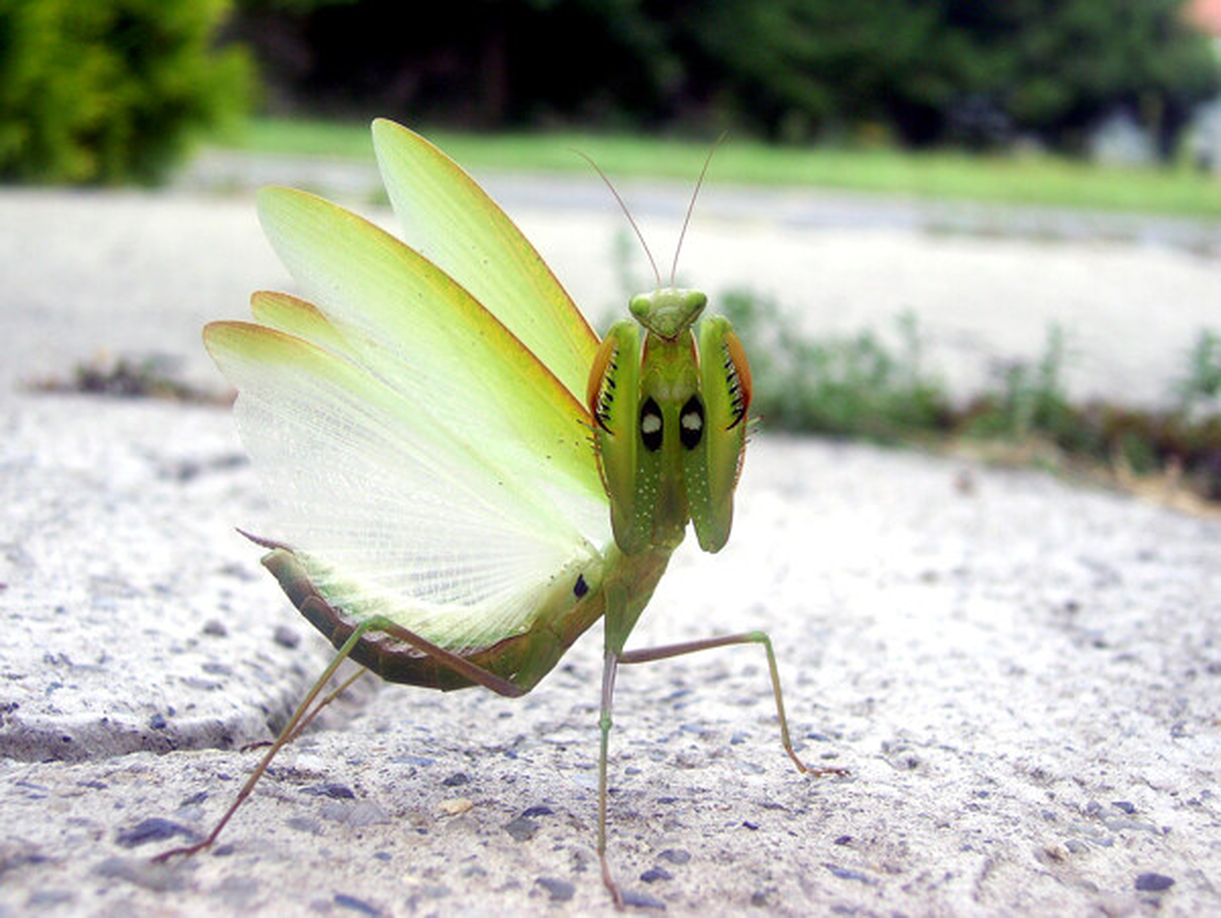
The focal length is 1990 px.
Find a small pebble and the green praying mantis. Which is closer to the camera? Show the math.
Small pebble: pixel (153, 833), depth ≈ 17.3 cm
Green praying mantis: pixel (477, 444), depth ≈ 19.7 cm
Depths: 17.3 < 19.7
Closer: small pebble
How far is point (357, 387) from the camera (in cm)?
19.2
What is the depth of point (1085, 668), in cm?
23.1
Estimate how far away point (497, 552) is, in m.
0.20
